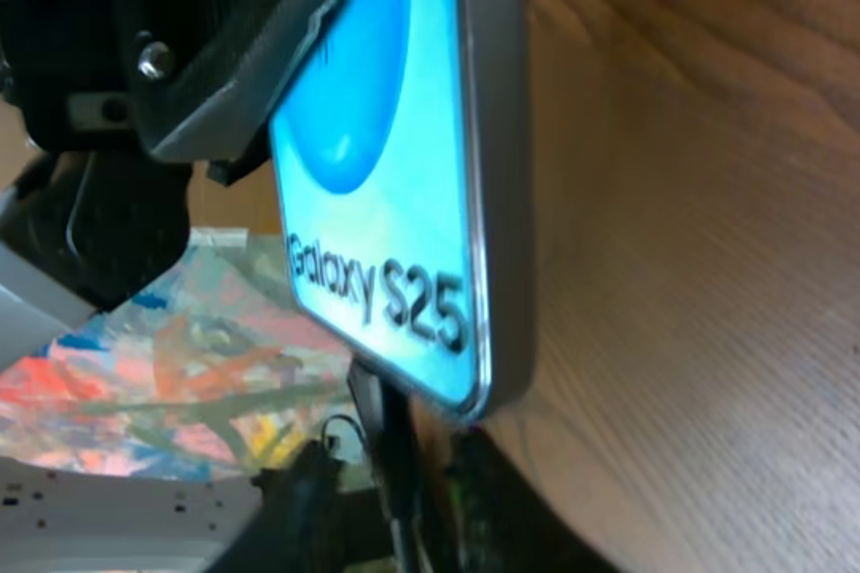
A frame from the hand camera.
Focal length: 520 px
> Give me the side offset to the phone, measured from the fingertips. I need it in mm. Return JSON. Use signs: + is right.
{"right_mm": 3}
> vertical gripper-frame offset to the phone (mm)? Return JSON. Use signs: + is up.
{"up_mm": 61}
